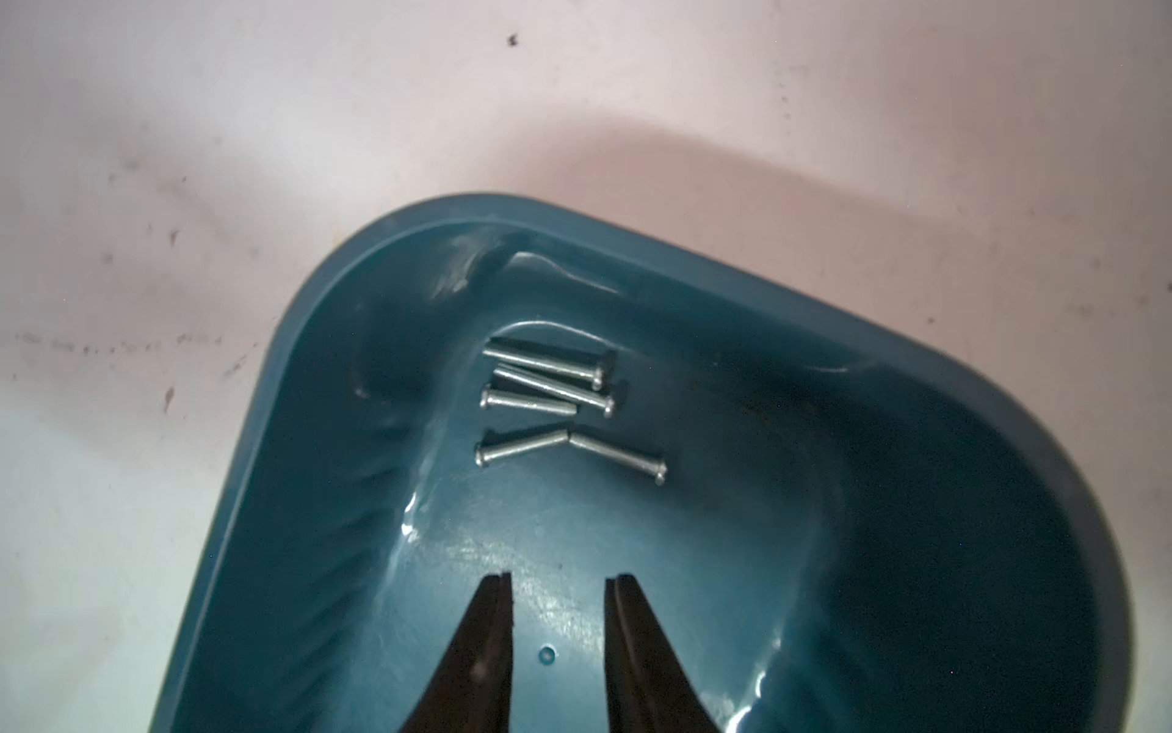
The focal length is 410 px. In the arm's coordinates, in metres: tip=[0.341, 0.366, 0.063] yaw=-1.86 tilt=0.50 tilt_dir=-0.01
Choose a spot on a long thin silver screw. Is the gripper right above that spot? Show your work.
Long thin silver screw: at (653, 466)
Where the gripper would land: (594, 523)
Offset right in the image ≈ 0.020 m
Offset up in the image ≈ 0.020 m
Image right, in the arm's axes = (cos(yaw), sin(yaw)) = (cos(-1.86), sin(-1.86)) = (-0.285, -0.958)
Image up, in the arm's axes = (-sin(yaw), cos(yaw)) = (0.958, -0.285)
Move = offset right * image right + offset up * image up = 0.020 * (-0.285, -0.958) + 0.020 * (0.958, -0.285) = (0.013, -0.025) m
Goal = tip + move = (0.341, 0.366) + (0.013, -0.025) = (0.354, 0.341) m
Length of the move = sqrt(0.013^2 + (-0.025)^2) = 0.028 m
Lined up (within 0.02 m)? 0.028 >= 0.02, so no
